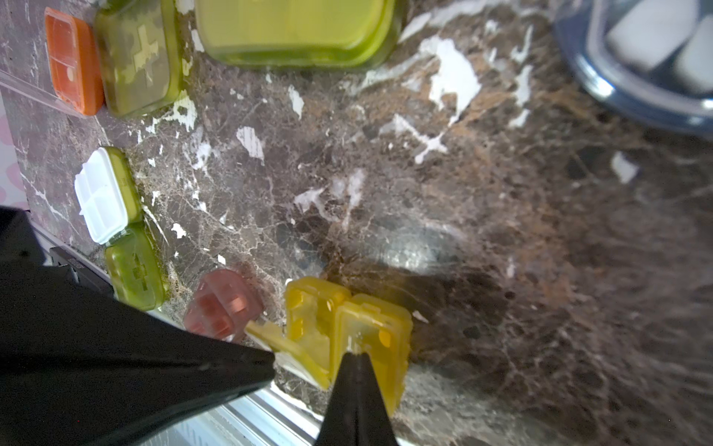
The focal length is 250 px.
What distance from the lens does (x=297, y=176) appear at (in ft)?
0.425

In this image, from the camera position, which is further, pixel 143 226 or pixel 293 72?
pixel 143 226

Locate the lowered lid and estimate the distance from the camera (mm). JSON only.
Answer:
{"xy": [371, 327], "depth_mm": 93}

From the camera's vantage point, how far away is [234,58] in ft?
0.375

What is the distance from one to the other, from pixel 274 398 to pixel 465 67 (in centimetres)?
21.0

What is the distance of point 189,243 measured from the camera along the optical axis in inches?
7.67

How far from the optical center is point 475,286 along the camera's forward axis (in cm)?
9.6

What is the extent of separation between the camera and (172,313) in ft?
0.765

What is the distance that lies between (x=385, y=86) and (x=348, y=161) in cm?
3.2

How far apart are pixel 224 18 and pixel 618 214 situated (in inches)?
6.24

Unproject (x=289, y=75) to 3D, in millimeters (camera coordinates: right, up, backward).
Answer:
(-31, 67, -120)

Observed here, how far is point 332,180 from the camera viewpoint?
119 mm

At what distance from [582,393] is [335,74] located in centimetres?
14.5

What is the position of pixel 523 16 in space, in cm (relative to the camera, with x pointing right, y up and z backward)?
(5.1, 5.8, -7.5)

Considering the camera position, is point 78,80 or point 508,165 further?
point 78,80

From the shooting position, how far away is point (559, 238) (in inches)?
3.18

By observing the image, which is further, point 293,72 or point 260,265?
point 260,265

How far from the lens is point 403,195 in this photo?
10.3 cm
